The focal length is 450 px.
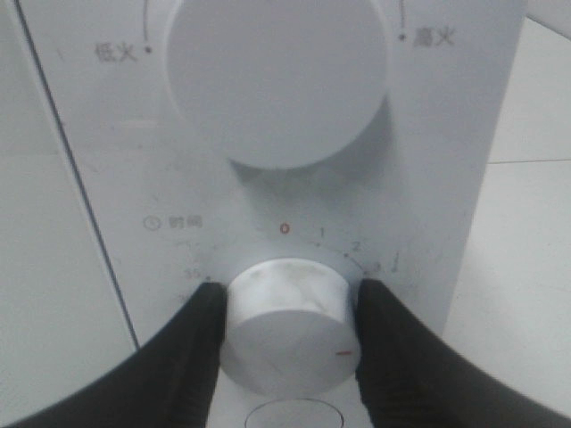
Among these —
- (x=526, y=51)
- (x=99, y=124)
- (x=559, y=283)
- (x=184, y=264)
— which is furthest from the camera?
(x=526, y=51)

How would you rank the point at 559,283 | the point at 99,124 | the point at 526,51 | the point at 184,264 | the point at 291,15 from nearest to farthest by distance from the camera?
1. the point at 291,15
2. the point at 99,124
3. the point at 184,264
4. the point at 559,283
5. the point at 526,51

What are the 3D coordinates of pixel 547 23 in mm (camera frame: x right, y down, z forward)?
(428, -283, 735)

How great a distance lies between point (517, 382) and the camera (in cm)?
22.2

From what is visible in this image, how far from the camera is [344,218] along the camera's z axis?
110mm

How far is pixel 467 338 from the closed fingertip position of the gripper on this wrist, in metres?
0.165

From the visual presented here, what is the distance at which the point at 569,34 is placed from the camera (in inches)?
26.73

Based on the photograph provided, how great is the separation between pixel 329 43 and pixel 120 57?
0.043 meters

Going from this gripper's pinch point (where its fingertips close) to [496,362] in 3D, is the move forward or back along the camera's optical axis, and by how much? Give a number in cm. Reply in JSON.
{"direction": "forward", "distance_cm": 11.1}

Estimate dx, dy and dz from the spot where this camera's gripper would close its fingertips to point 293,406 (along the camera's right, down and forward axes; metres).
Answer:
(0.002, 0.040, 0.031)

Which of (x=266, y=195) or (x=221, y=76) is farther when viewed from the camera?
(x=266, y=195)

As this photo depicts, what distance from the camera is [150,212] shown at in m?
0.108

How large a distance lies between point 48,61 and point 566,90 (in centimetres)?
58.9

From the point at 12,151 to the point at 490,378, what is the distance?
10.5cm

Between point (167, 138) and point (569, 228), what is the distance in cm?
32.1

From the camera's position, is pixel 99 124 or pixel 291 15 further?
pixel 99 124

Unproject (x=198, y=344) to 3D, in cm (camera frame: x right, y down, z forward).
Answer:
(-1.7, 2.9, 8.9)

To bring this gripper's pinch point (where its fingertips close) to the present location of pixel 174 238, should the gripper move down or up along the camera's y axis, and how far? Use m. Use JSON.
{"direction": "up", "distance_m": 0.021}

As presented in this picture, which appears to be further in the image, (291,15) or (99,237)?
(99,237)

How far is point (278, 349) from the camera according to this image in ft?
0.360

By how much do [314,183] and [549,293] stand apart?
0.763ft

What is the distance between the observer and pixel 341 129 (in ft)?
0.257

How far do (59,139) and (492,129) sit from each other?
0.094 meters

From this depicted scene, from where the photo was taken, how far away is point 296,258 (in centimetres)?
11.7

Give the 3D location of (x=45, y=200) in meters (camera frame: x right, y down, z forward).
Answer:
(-0.057, 0.001, 0.106)

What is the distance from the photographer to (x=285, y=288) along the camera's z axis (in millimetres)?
108

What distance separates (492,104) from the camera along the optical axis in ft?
0.312
